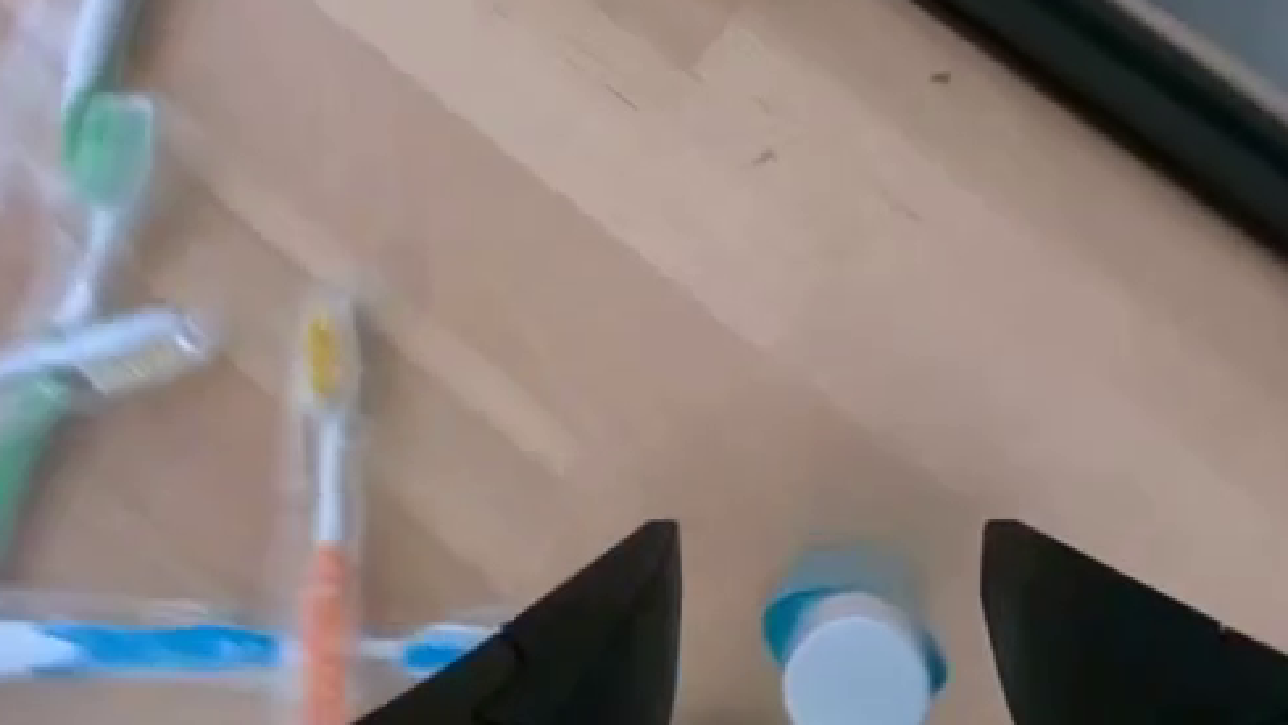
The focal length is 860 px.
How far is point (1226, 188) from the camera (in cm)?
21.6
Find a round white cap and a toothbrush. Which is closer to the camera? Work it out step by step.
Round white cap: pixel (857, 673), depth: about 13.2 cm
Toothbrush: pixel (330, 357), depth: about 23.3 cm
Compare the depths: 13.2 < 23.3
Answer: round white cap
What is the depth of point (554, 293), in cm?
23.0
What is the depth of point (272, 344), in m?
0.234
